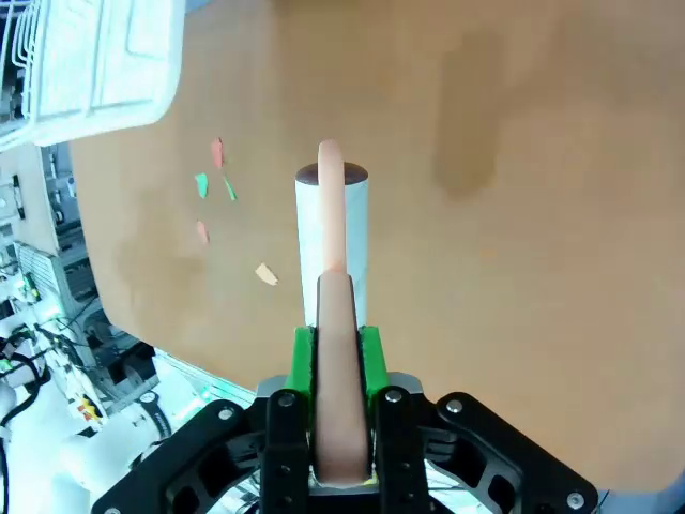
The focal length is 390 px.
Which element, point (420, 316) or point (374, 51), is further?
point (420, 316)

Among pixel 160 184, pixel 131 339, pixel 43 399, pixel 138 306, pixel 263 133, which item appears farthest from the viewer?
pixel 43 399

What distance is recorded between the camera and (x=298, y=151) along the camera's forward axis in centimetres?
41.6

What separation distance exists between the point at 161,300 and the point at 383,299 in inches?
18.48

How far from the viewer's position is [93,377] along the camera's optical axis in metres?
1.725

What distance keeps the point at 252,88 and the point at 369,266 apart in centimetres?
25.2

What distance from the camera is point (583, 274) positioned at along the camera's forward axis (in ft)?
0.977

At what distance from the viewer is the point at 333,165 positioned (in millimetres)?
173

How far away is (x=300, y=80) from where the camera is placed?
0.385 metres

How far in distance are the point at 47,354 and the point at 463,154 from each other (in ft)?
9.123

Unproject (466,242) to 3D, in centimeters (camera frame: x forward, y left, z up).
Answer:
(34.9, -11.5, 2.2)

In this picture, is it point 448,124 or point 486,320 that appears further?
point 486,320

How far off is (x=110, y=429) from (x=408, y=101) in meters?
0.863

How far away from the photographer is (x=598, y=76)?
0.783 ft

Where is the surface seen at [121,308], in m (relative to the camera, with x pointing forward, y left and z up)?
(0.804, 0.520, -0.100)

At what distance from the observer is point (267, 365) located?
1.849 ft

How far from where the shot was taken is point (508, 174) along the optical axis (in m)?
0.309

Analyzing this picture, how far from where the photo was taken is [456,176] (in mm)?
335

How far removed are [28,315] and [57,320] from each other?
155 mm

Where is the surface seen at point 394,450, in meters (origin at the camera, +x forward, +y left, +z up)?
(0.092, -0.013, -0.047)

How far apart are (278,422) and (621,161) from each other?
1.039 ft

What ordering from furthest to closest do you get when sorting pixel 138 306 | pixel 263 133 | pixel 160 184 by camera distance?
pixel 138 306
pixel 160 184
pixel 263 133

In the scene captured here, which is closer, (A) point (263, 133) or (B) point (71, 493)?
(A) point (263, 133)
